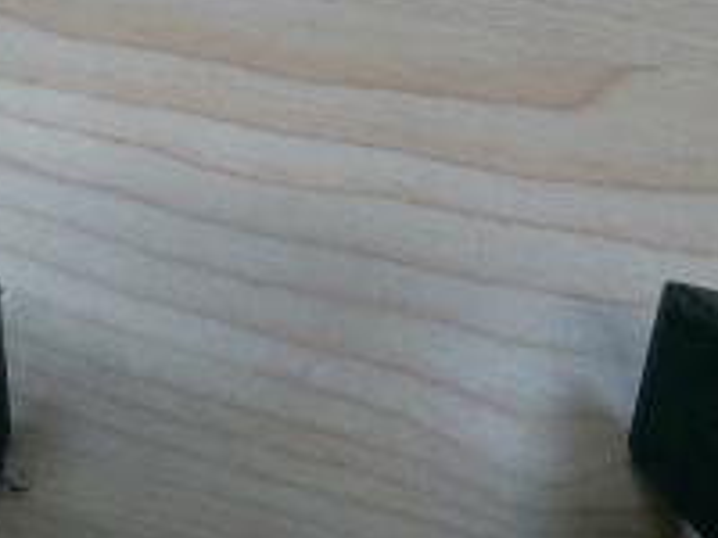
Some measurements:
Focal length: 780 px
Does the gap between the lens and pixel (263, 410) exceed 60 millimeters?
Yes.
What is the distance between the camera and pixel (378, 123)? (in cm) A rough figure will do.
Around 13 centimeters.
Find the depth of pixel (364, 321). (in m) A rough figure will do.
Approximately 0.11 meters.
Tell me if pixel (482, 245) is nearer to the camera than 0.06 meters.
No.
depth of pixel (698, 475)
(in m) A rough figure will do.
It's 0.08 meters away.
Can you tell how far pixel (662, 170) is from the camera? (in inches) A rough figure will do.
Estimated at 5 inches.
